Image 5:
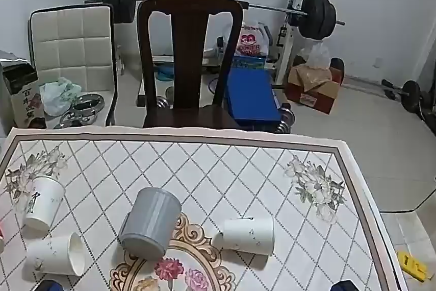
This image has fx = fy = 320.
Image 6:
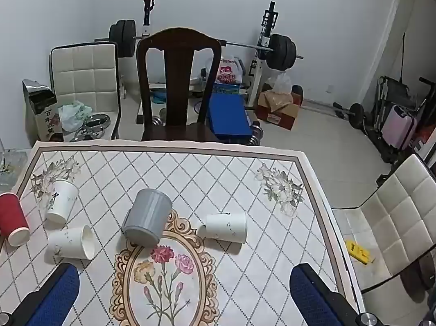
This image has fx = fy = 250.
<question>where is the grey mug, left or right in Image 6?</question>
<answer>left</answer>
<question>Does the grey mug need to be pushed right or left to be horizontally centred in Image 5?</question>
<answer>right</answer>
